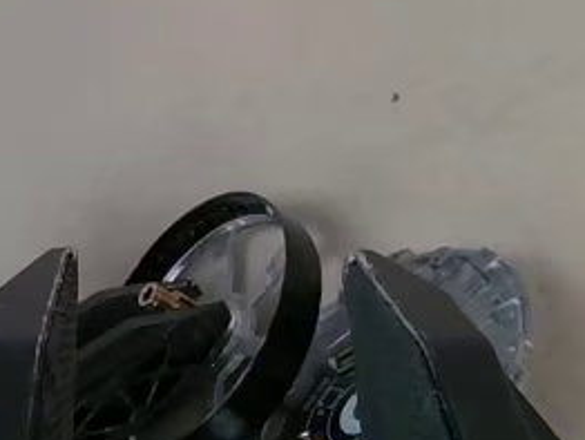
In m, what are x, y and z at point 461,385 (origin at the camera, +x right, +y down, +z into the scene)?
(0.014, 0.014, 0.080)

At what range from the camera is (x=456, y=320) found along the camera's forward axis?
0.089 metres

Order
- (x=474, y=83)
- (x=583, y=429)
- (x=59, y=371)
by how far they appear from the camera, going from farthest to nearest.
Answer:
(x=474, y=83) → (x=583, y=429) → (x=59, y=371)

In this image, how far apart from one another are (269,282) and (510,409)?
0.167 meters

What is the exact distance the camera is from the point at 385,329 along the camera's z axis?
93 millimetres

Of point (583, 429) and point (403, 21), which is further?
point (403, 21)

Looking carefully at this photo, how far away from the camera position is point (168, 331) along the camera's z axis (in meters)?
0.223

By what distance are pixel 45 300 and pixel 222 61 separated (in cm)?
26.1

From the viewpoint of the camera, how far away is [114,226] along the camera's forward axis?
1.036 ft

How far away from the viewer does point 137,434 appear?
0.230 metres

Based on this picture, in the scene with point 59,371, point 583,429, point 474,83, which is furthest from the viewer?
point 474,83

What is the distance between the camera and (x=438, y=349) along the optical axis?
0.273ft

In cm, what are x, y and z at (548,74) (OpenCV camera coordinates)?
(6.6, -3.9, 25.0)

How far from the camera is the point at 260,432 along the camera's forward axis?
0.731 feet

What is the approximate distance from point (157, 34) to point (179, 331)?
18.9cm

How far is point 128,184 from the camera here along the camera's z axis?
0.327 m

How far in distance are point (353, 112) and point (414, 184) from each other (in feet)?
0.130

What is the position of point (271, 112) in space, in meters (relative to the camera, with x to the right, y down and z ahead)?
(-0.008, -0.037, 0.304)

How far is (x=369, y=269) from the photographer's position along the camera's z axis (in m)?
0.101

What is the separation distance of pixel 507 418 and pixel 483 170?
6.73 inches

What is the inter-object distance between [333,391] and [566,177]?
0.077 m

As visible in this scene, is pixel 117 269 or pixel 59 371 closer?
pixel 59 371
